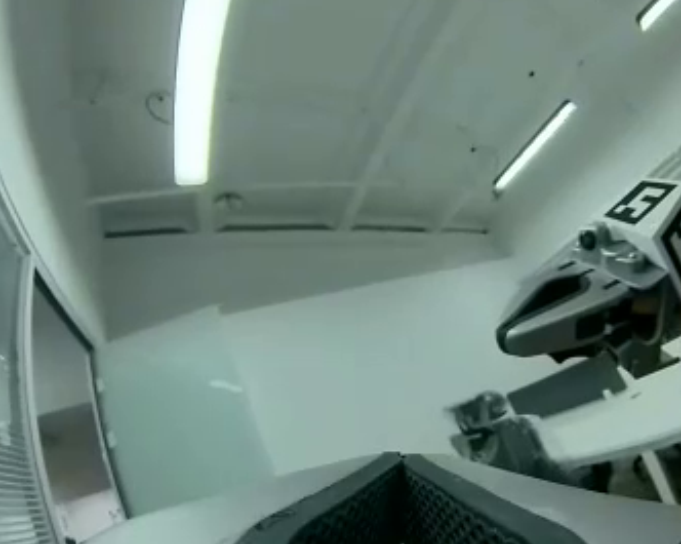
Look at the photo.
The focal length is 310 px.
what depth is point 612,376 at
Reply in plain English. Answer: Somewhere near 1.27 meters.
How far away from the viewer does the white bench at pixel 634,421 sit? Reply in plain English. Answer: Around 0.85 meters.
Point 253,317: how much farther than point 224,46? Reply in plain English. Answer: 0.74 meters behind.
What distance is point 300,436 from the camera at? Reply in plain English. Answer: The camera is 2.20 meters from point 300,436.
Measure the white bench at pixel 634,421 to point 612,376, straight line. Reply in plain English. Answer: My estimate is 0.51 meters.
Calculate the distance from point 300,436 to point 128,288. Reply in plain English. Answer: That's roughly 2.01 meters.
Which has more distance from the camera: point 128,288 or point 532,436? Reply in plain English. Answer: Point 128,288 is the farther one.
